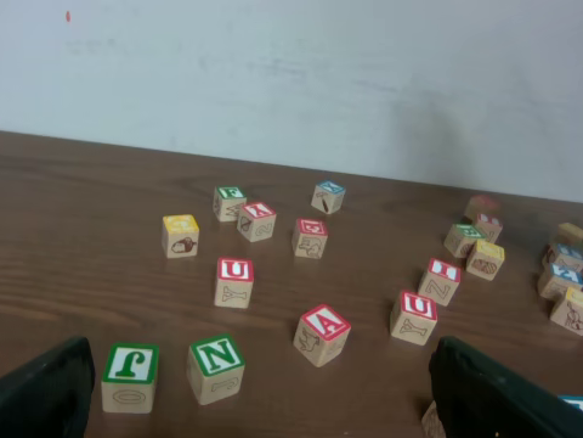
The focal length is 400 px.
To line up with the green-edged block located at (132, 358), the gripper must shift left.
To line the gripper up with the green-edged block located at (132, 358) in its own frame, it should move 8 centimetres to the left and 11 centimetres down.
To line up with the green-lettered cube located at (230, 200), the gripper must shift left.
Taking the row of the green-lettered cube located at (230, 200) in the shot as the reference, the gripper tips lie below it.
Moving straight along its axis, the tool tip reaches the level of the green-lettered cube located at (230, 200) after 34 centimetres.
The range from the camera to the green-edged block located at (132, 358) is 25 centimetres.
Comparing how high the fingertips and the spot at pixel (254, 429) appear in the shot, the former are higher.
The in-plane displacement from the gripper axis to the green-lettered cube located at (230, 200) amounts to 3 centimetres to the left and 10 centimetres down.
